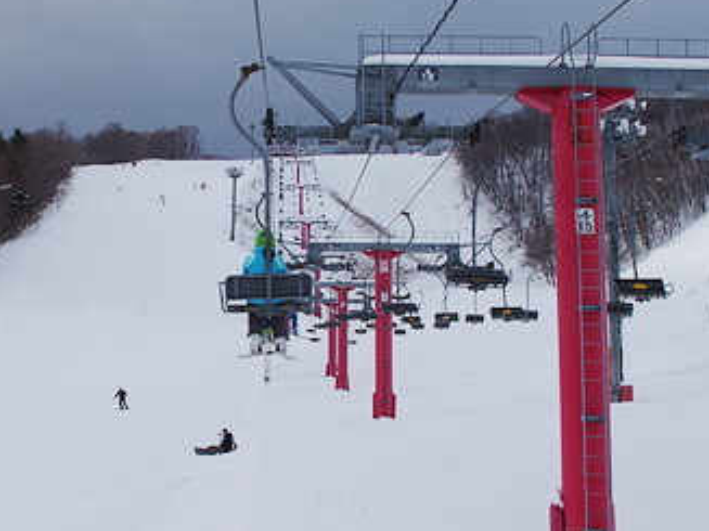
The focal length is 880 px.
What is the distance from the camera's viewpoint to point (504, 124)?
82714mm

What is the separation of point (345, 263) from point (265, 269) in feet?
40.8

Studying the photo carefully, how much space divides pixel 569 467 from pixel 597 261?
7.03 feet

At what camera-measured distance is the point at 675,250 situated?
64.9 m

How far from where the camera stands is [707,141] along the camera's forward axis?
49.0 feet

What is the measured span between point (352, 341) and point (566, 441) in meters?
51.0

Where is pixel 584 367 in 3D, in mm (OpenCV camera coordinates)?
(2310, 1049, 9455)

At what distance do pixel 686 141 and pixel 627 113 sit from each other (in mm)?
6975

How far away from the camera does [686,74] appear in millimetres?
14693

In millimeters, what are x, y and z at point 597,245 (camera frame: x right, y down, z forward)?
(2495, -197, 9718)

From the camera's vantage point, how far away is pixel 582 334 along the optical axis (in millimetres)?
9493

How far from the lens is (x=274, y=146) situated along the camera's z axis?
15.2 m

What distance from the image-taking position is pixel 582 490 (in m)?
9.04

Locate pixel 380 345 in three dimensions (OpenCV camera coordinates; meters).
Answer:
(0.81, 2.71, 30.14)

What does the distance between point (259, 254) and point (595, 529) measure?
1521 cm

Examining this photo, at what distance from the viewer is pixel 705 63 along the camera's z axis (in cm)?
1513

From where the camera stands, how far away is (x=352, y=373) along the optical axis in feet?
150

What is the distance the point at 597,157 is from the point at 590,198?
0.44 m
